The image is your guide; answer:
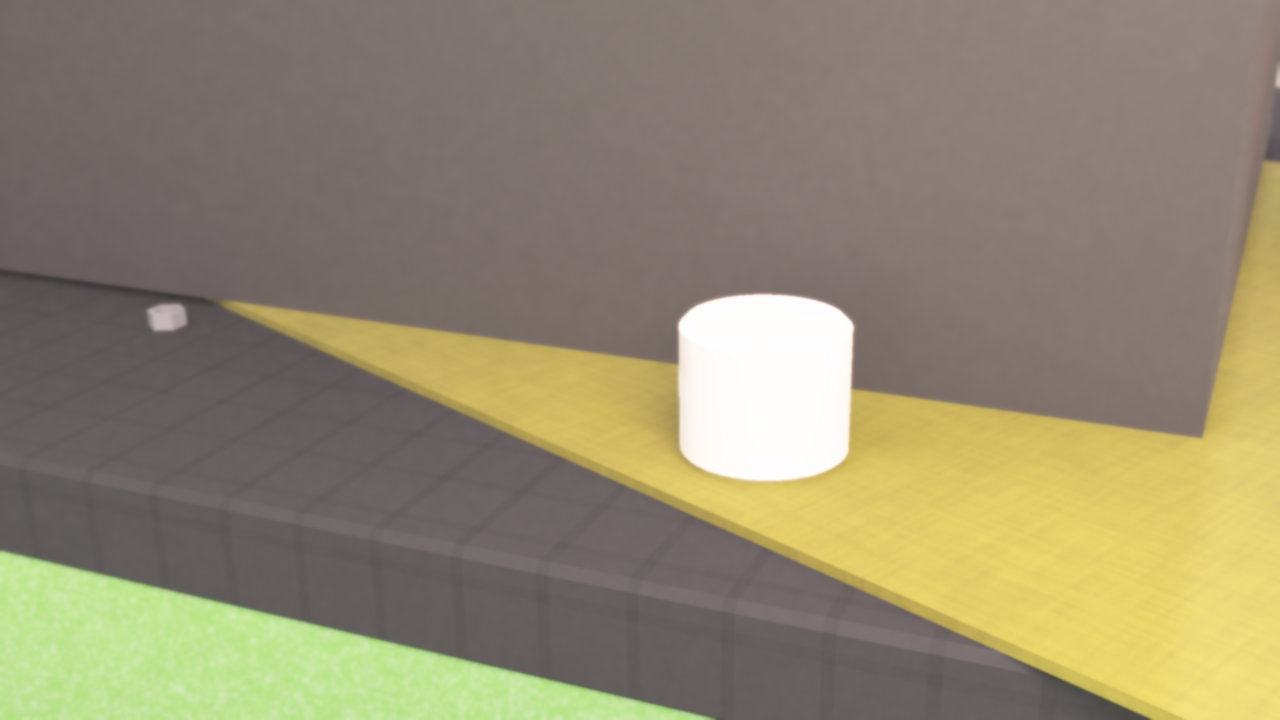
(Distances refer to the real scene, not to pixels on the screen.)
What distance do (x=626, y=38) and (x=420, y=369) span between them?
10.2cm

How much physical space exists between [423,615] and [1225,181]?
0.640ft

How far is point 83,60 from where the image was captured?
43.2 cm

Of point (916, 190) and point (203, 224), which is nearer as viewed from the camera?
point (916, 190)

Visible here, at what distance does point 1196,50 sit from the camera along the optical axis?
0.988ft

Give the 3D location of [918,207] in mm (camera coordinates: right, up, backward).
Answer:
(66, 36, -337)

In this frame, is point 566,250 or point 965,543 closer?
point 965,543

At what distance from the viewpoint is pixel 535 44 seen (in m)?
0.366

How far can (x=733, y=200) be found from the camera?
0.357 meters

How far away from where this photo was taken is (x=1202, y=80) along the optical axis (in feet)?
0.992

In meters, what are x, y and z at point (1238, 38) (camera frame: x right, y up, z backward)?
(0.125, 0.067, -0.297)

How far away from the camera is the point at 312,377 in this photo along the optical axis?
1.251ft

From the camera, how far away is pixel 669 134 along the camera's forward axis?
358mm

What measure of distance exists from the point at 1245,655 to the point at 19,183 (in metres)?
0.390

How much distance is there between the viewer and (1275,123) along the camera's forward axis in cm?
69.7

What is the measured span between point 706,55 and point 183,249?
0.187m
